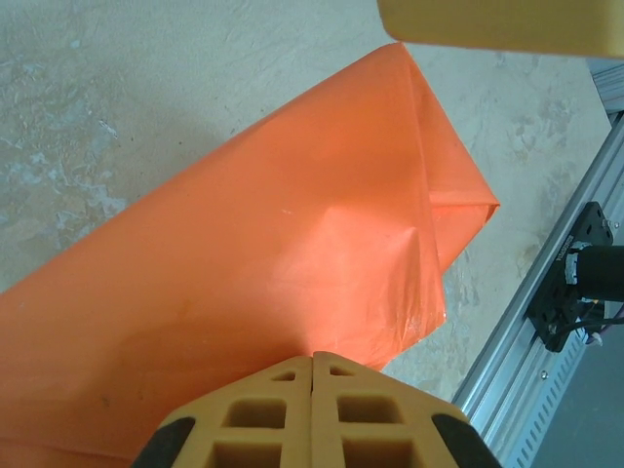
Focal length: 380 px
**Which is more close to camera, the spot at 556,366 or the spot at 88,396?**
The spot at 88,396.

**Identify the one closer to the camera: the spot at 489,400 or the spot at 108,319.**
The spot at 108,319.

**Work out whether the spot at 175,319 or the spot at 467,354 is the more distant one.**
The spot at 467,354.

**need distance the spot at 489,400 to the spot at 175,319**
15.1 in.

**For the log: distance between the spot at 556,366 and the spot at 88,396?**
19.6 in.

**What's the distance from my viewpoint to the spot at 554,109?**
17.9 in.

